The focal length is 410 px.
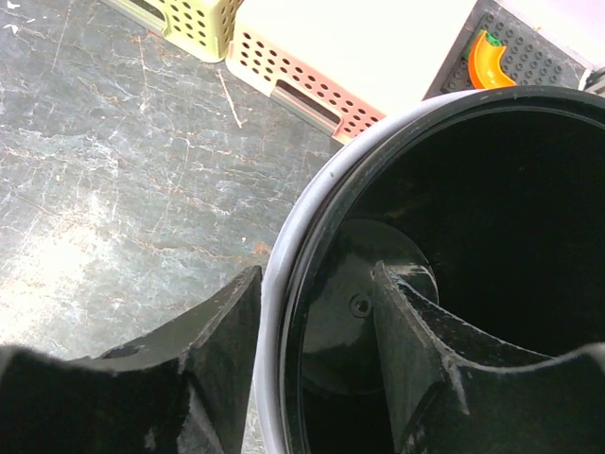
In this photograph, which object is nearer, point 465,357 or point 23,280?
point 465,357

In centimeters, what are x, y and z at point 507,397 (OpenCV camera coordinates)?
(2.4, 2.0, 4.7)

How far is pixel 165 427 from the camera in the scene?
0.200 feet

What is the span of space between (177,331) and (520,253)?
0.243 metres

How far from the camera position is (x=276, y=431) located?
14.8cm

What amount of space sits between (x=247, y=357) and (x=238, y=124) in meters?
0.363

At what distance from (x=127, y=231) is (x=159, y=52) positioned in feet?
0.637

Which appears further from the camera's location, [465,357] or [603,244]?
[603,244]

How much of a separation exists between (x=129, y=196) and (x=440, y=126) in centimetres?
34.4

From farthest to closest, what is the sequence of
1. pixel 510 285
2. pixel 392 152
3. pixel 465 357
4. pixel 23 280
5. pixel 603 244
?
pixel 23 280 > pixel 510 285 > pixel 603 244 > pixel 392 152 > pixel 465 357

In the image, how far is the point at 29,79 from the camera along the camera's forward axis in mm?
418

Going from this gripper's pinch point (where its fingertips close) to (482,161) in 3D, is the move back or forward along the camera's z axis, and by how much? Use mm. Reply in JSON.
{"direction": "forward", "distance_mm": 75}

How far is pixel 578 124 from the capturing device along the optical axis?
0.185 meters

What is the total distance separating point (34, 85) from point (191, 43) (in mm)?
160

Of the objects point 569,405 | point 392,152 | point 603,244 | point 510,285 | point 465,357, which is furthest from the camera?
point 510,285

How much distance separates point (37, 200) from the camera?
40.5 cm

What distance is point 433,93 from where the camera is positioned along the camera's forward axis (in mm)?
491

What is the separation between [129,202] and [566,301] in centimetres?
38.7

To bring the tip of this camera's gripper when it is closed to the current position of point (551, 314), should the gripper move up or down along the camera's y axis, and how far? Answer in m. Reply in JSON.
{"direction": "down", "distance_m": 0.040}

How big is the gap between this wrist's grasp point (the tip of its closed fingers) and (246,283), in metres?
0.033

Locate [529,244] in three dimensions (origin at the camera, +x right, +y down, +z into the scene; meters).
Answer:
(0.147, 0.011, 0.256)

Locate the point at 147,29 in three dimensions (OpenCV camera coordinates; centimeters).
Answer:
(-16.5, -21.1, 44.4)

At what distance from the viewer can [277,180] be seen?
17.55 inches

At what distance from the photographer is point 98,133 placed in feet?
1.385

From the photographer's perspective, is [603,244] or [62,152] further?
[62,152]

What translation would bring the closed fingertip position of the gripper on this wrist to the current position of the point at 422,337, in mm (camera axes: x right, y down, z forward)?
(19, 5, -68)

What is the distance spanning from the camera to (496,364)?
6.2 cm
